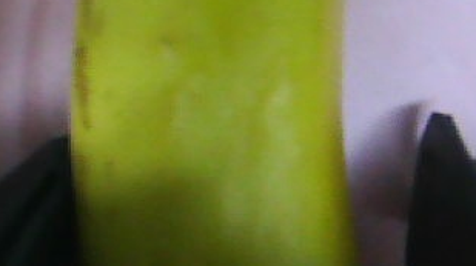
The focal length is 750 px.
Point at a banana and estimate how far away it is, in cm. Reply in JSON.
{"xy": [224, 83], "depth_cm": 9.5}
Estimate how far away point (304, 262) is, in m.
0.10
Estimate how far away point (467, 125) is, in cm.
13.9
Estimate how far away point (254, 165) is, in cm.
9.5
